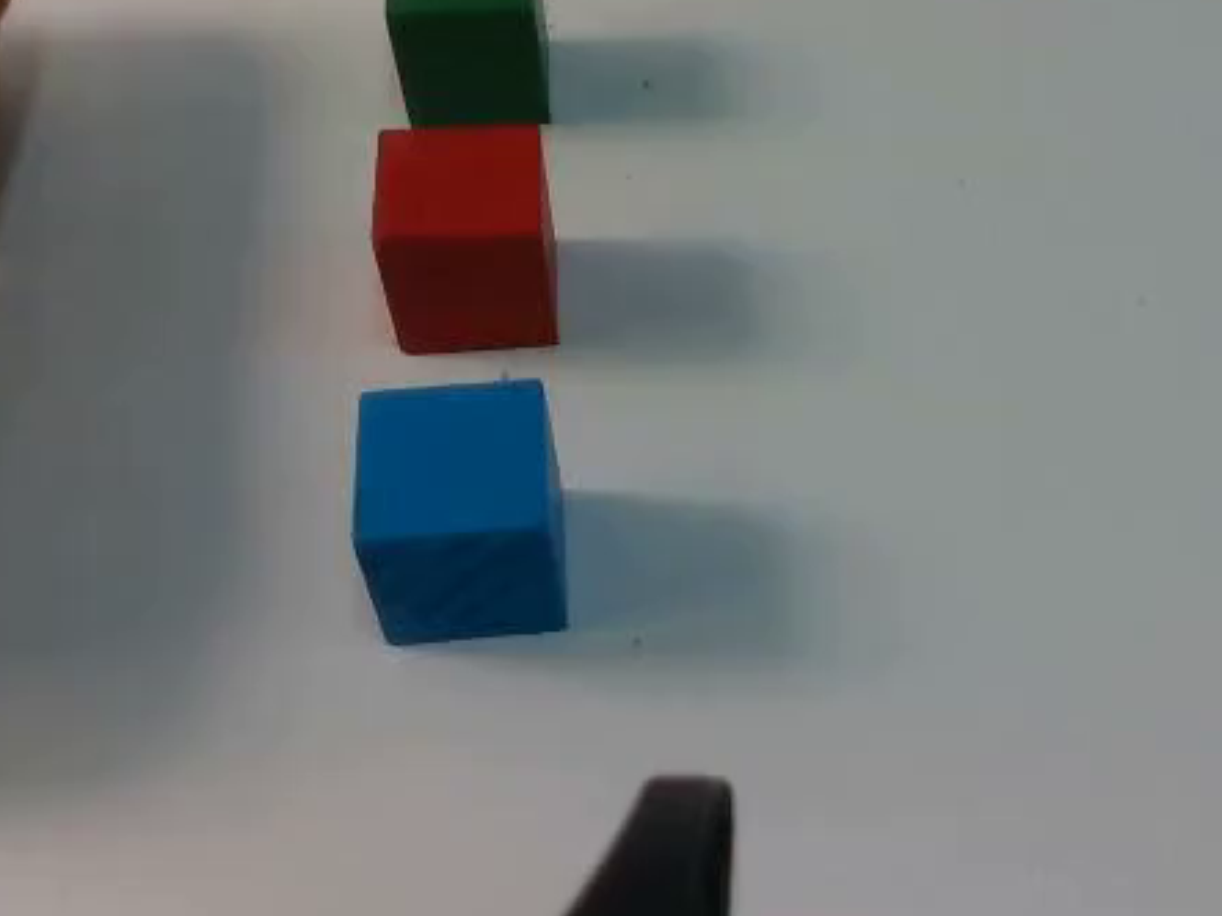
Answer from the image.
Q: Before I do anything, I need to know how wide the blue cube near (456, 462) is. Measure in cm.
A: For the blue cube near (456, 462), the width is 5.1 centimetres.
